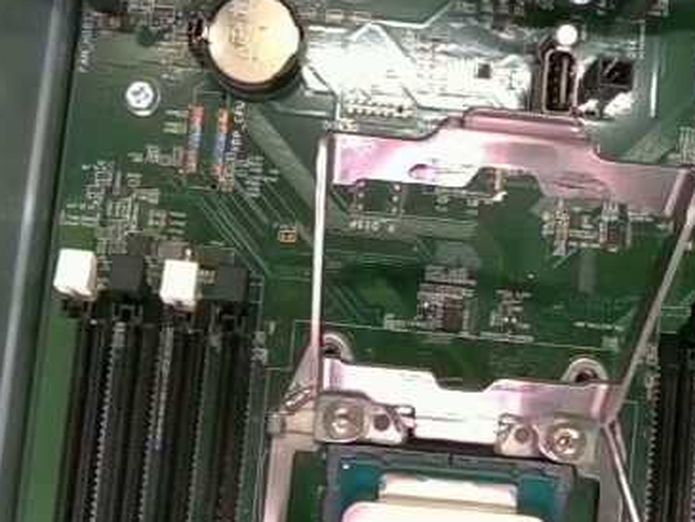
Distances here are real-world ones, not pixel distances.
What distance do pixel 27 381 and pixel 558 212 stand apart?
0.392ft

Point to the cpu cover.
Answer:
(501, 149)

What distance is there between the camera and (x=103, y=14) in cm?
17.1

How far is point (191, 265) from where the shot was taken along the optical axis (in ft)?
0.482

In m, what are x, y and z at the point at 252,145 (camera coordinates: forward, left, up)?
(0.167, 0.021, 0.025)

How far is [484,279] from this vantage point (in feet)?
0.537

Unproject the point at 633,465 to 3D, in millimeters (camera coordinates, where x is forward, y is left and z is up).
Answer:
(158, -61, -44)

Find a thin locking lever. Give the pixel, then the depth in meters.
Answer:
(322, 260), 0.161 meters

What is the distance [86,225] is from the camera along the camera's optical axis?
0.547 feet

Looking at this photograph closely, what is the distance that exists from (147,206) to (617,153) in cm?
10.4

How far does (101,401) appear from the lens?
0.161 metres

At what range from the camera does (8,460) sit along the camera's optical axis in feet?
0.521

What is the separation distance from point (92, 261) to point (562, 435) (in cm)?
10.1

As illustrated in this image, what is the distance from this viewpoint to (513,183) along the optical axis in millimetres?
162

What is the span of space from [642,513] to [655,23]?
0.108 metres

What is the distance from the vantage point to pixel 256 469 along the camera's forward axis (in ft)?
0.526
